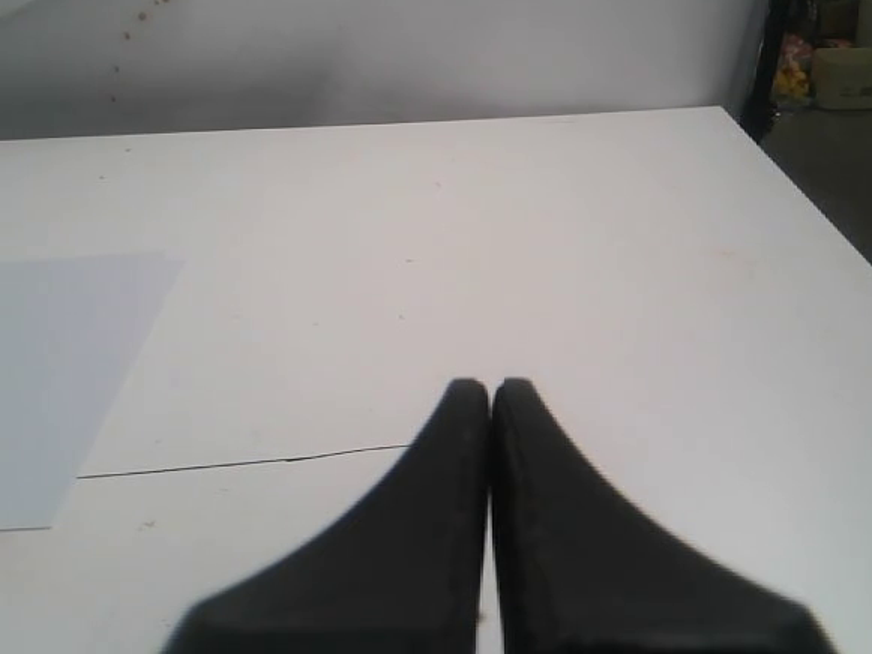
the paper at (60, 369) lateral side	left
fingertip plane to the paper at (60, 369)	0.260 m
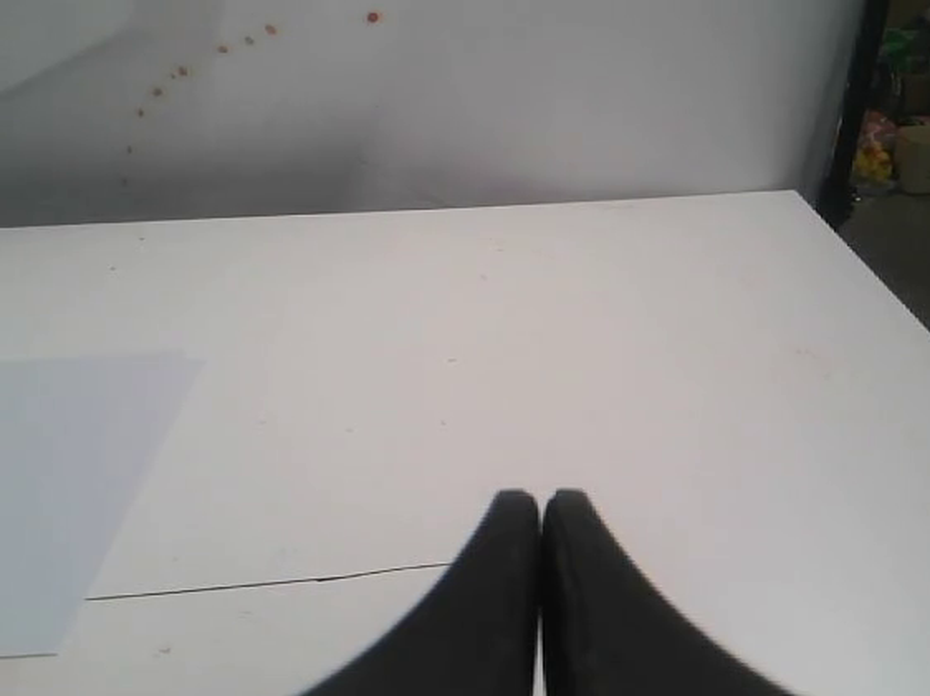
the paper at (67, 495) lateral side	left
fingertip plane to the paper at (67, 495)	0.250 m
